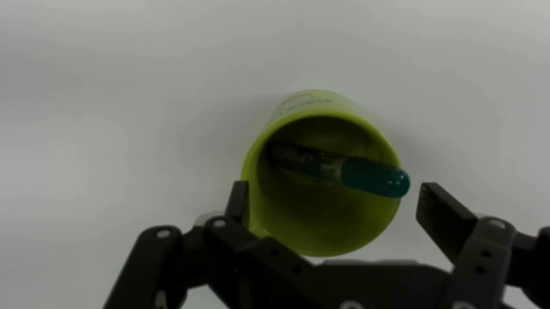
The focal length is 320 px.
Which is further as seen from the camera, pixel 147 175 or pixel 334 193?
pixel 147 175

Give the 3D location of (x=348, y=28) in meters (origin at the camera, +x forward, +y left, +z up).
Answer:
(0.226, -0.051, 0.092)

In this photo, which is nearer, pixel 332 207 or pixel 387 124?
pixel 332 207

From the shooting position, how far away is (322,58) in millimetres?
234

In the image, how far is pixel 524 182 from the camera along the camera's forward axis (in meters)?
0.251

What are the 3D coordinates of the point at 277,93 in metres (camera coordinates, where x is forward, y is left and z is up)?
(0.246, 0.000, 0.049)

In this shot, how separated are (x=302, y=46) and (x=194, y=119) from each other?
0.344ft

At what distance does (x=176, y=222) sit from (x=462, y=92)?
263mm

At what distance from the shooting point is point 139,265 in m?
0.093

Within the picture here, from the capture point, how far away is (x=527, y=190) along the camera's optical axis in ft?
0.830

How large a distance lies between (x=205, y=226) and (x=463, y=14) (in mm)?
221

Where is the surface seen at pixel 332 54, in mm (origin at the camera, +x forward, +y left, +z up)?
(233, -41, 75)

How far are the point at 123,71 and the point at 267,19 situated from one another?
0.403 feet

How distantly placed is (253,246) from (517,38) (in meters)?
0.238

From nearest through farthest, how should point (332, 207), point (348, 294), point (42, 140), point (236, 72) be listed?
point (348, 294) < point (332, 207) < point (236, 72) < point (42, 140)

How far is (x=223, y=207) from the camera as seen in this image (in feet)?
0.936

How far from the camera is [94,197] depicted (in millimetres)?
296

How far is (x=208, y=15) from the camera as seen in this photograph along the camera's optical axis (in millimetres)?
232

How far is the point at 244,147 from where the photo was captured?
0.264 metres

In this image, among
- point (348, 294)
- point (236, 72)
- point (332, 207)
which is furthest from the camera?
point (236, 72)

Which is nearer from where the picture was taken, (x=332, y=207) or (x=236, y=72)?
(x=332, y=207)

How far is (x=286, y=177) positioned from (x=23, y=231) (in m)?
0.279

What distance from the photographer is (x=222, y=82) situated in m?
0.248
